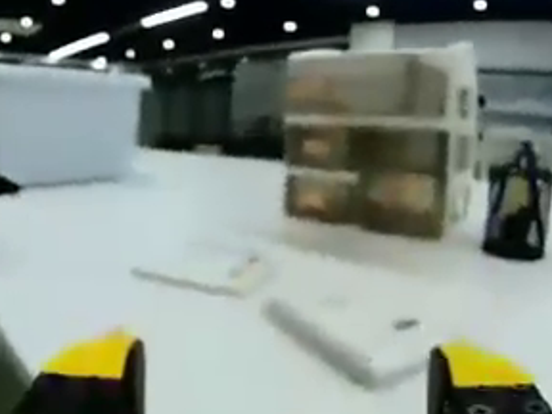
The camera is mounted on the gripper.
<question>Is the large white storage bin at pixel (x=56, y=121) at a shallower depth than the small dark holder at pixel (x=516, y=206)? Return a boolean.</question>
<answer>False</answer>
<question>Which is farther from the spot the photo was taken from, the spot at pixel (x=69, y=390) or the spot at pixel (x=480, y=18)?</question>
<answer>spot at pixel (x=480, y=18)</answer>
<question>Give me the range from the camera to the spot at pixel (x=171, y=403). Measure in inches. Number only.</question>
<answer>7.1</answer>
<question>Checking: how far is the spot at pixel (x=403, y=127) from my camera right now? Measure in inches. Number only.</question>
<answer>17.5</answer>
